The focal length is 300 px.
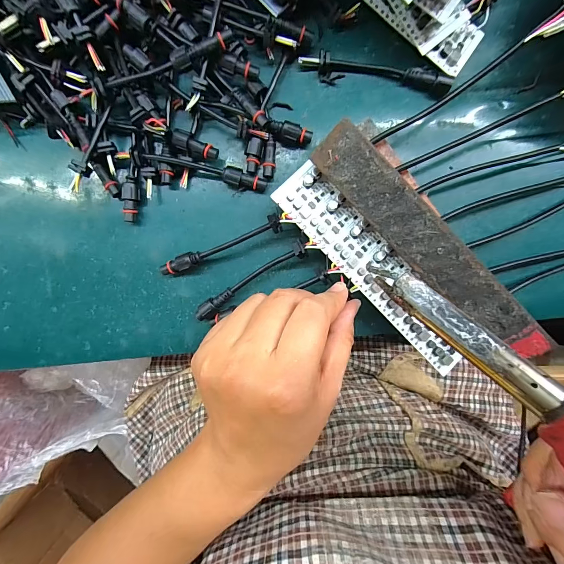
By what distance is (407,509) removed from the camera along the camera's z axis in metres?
0.199

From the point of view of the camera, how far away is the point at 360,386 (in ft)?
0.997

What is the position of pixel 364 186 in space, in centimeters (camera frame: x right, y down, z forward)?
(5.1, -5.9, 18.7)

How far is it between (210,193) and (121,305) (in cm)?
11.2

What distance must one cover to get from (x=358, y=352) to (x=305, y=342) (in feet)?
0.673

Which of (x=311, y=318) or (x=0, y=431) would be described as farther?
(x=0, y=431)

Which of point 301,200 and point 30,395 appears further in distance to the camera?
point 30,395

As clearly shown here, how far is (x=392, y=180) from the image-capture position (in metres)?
0.181

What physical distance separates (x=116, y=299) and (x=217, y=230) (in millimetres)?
96

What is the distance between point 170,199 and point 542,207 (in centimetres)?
28.2

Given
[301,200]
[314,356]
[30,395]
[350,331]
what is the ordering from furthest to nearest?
[30,395], [301,200], [350,331], [314,356]

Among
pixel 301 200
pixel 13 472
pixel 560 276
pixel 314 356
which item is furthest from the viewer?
pixel 13 472

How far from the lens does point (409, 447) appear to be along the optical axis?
0.259 meters

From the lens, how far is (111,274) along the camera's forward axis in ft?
0.771

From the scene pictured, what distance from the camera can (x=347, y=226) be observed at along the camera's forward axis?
0.211 m

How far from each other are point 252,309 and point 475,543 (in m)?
0.191

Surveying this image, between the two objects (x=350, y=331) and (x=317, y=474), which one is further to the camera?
(x=317, y=474)

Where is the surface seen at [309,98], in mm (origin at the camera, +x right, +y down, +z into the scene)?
(21, -137, 226)

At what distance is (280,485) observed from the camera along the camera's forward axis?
23.6 centimetres

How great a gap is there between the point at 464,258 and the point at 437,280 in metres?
0.020

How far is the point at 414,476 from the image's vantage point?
234mm

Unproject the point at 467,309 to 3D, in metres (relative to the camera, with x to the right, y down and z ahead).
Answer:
(0.119, 0.018, 0.194)

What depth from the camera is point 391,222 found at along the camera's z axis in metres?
0.190
